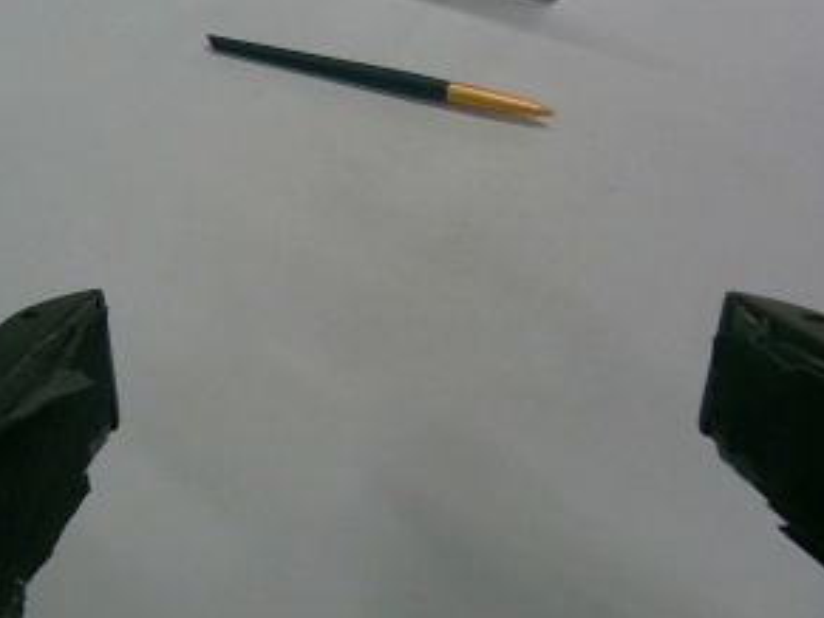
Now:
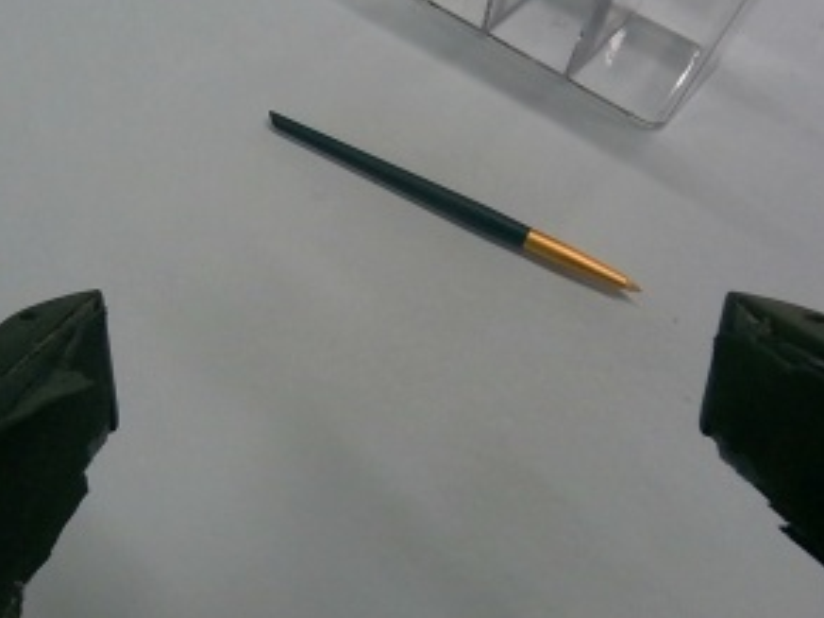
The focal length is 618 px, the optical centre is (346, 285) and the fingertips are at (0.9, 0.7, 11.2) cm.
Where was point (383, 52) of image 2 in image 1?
out of view
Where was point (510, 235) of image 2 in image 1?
[432, 92]
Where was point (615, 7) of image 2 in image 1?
out of view
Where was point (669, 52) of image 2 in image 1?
out of view
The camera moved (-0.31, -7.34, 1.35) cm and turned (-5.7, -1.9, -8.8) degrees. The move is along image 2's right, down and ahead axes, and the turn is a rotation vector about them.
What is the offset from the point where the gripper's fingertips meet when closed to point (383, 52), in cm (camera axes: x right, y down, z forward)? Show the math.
Same point in image 1: out of view, so can't triangulate
Depth by eye ≈ 26.3 cm
Right of the camera = (x − centre x) × depth / focal length = (383 − 346) × 26.3 / 618 = 1.6 cm
Down from the camera = (y − centre y) × depth / focal length = (52 − 285) × 26.3 / 618 = -9.9 cm
From the fingertips = (right, down, depth) − fingertips = (1.6, -9.9, 26.3) − (0.9, 0.7, 11.2) = (0.7, -10.6, 15.1) cm
Between the fingers? no
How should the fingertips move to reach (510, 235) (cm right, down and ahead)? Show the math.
Same point in image 1: (432, 92)
Lens distortion: small
Without the rotation = (432, 92) rotated by (5.7, 1.9, 8.8) degrees = (491, 39)
Shift in y = 39 − 235 = -196 px
Pixels from centre = 39 − 285 = -246 px
Depth = (focal length × move down − pixels from centre × move ahead) / shift = (618 × (-7.34) − (-246) × 1.35) / (-196) = (-4536.12 − (-332.1)) / (-196) = -4204.02 / (-196) = 21.4 cm
Right of the camera = (x − centre x) × depth / focal length = (510 − 346) × 21.4 / 618 = 5.7 cm
Down from the camera = (y − centre y) × depth / focal length = (235 − 285) × 21.4 / 618 = -1.7 cm
From the fingertips = (right, down, depth) − fingertips = (5.7, -1.7, 21.4) − (0.9, 0.7, 11.2) = (4.8, -2.4, 10.2) cm
Between the fingers? no
